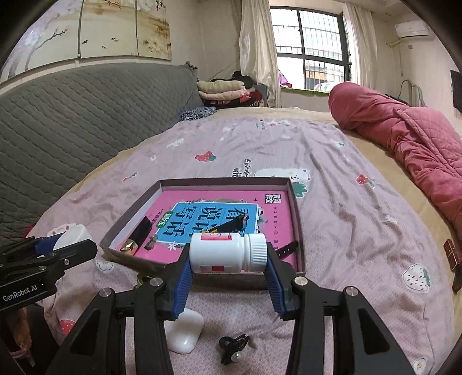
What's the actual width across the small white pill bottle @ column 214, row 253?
2.5cm or so.

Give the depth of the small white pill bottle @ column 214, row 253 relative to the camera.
Looks like 10.0cm.

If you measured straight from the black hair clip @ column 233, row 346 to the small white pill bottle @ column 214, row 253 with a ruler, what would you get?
Close to 11.7cm.

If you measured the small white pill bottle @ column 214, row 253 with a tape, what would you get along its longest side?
Somewhere around 4.6cm.

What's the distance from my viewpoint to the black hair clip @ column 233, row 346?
I'd say 13.1cm.

